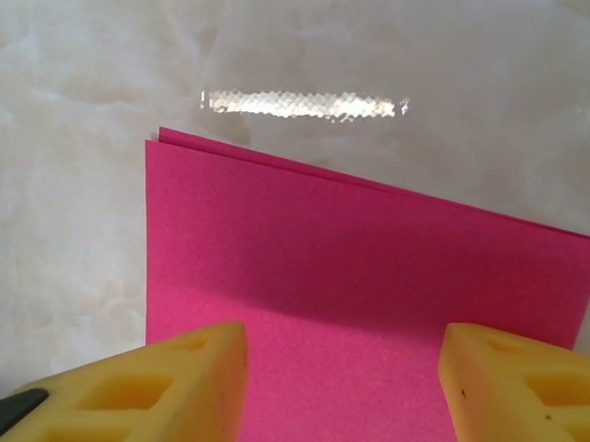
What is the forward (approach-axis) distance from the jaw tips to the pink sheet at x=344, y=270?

0.8cm

